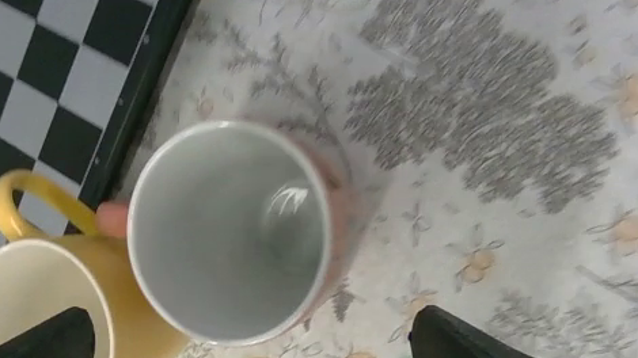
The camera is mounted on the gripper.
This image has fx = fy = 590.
Q1. If I poke the left side of the yellow mug at pixel (48, 274), as seen in the image, does it move closer to the pinkish ceramic mug at pixel (243, 210)? Format: JSON
A1. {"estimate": "yes"}

Q2. Suppose a light puff of air blows the pinkish ceramic mug at pixel (243, 210) slightly toward the camera's right. Do the pinkish ceramic mug at pixel (243, 210) and the yellow mug at pixel (48, 274) end up closer together or further apart? Format: JSON
A2. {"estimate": "further apart"}

